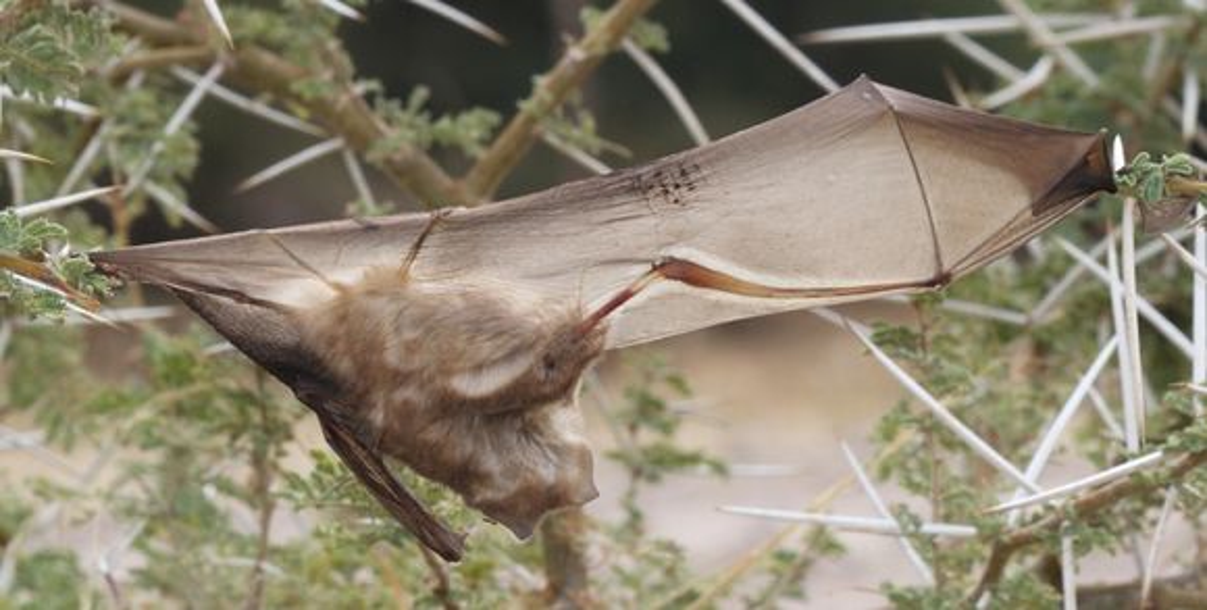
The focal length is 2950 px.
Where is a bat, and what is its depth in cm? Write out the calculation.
Pixel: (608, 277)
Opposite edges: (267, 369), (1099, 144)
Size in pixels = sqrt((1099 - 267)^2 + (369 - 144)^2) = 862 px
Actual size ≈ 16.0 cm
Distance from the camera = focal length * actual size / size in pixels = 2950 * 16.0 / 862 = 54.8 cm
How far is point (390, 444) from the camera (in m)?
0.537
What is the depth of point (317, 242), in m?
0.532
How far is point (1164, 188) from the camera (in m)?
0.541
